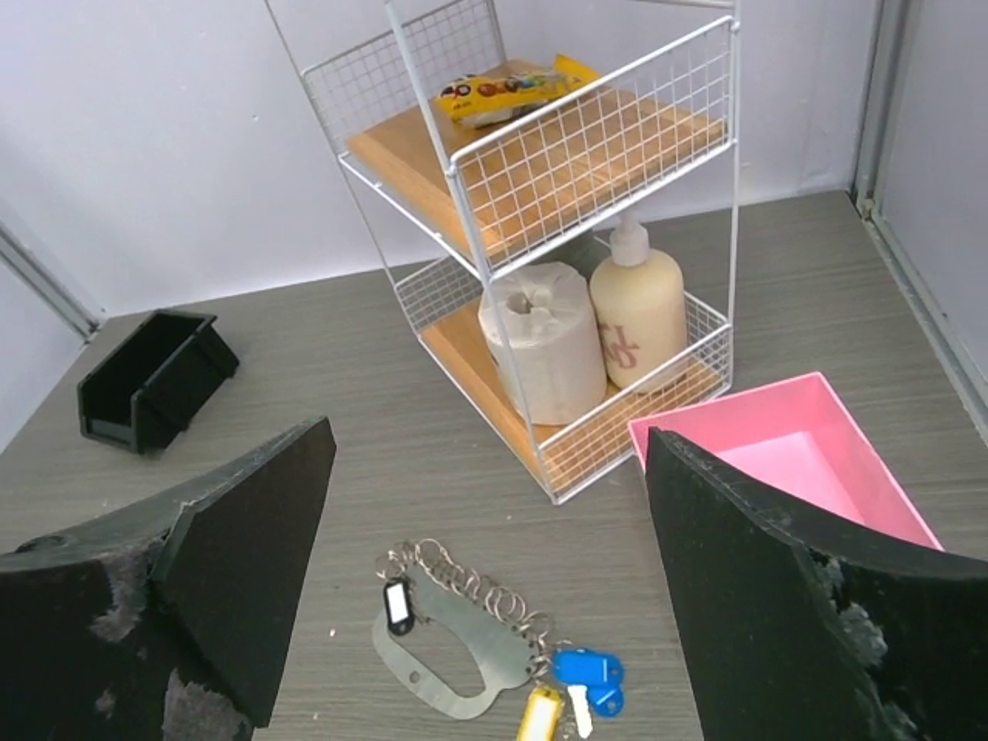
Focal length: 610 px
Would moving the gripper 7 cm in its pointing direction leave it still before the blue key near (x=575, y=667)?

nope

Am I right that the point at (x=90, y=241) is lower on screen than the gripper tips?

nope

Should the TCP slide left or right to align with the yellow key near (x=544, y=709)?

right

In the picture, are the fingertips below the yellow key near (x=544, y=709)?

nope

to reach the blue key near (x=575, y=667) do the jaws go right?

yep

